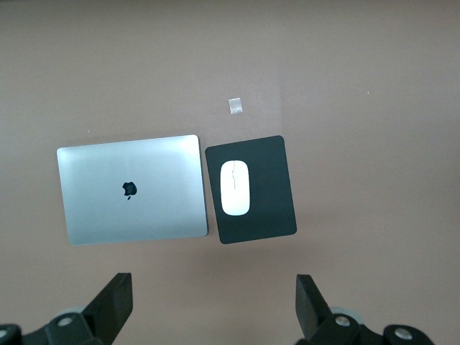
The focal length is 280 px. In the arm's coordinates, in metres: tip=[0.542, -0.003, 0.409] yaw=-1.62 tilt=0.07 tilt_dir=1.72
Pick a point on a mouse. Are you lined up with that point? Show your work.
Mouse: pixel (235, 187)
Where the gripper would land: (240, 186)
Gap right in the picture ≈ -0.012 m
Gap up in the picture ≈ -0.004 m
Picture right, in the arm's axes = (cos(yaw), sin(yaw)) = (cos(-1.62), sin(-1.62)) = (-0.049, -0.999)
Picture up, in the arm's axes = (-sin(yaw), cos(yaw)) = (0.999, -0.049)
Move = gap right · picture right + gap up · picture up = -0.012 · (-0.049, -0.999) + (-0.004) · (0.999, -0.049) = (-0.003, 0.012) m
Target = tip + move = (0.542, -0.003) + (-0.003, 0.012) = (0.539, 0.009) m
Distance to move = √((-0.003)² + 0.012²) = 0.012 m
Lined up (within 0.02 m)? 0.012 < 0.02, so yes
